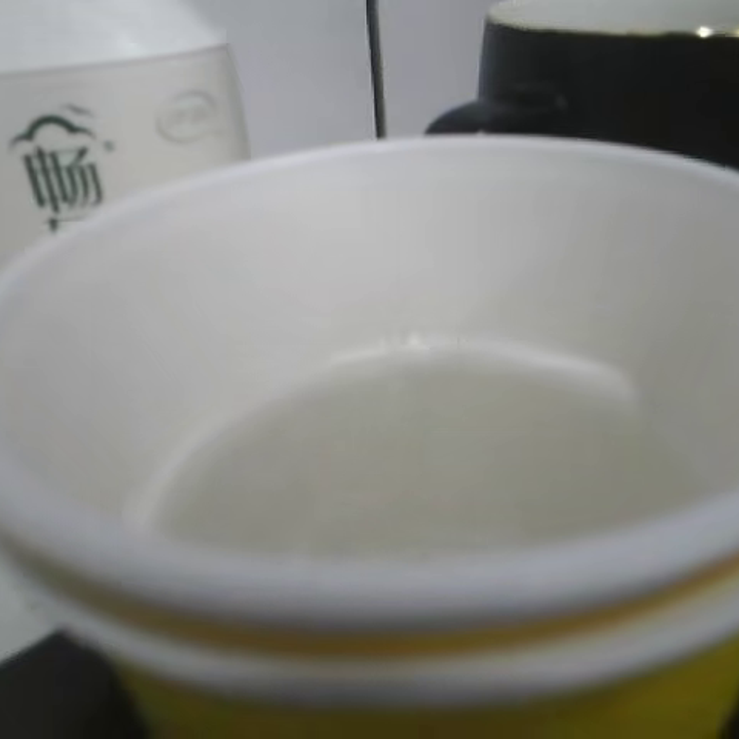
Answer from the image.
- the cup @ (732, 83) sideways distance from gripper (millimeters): 56 right
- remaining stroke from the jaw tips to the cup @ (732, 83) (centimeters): 5.8
